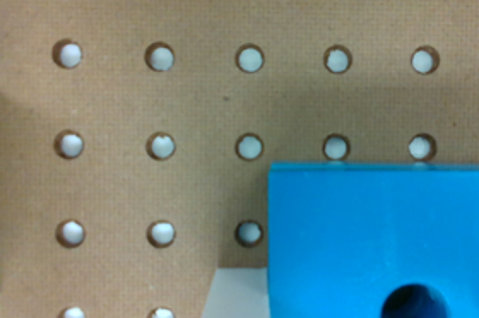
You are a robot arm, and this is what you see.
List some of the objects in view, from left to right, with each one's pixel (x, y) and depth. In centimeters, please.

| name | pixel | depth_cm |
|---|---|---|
| white plastic part | [70, 55] | 15.0 |
| white plastic part | [70, 146] | 15.1 |
| white plastic part | [161, 58] | 15.1 |
| white plastic part | [163, 146] | 15.2 |
| white plastic part | [163, 233] | 15.3 |
| white plastic part | [250, 60] | 15.3 |
| white plastic part | [250, 147] | 15.4 |
| white plastic part | [336, 147] | 15.5 |
| white plastic part | [337, 62] | 15.4 |
| white plastic part | [423, 62] | 15.5 |

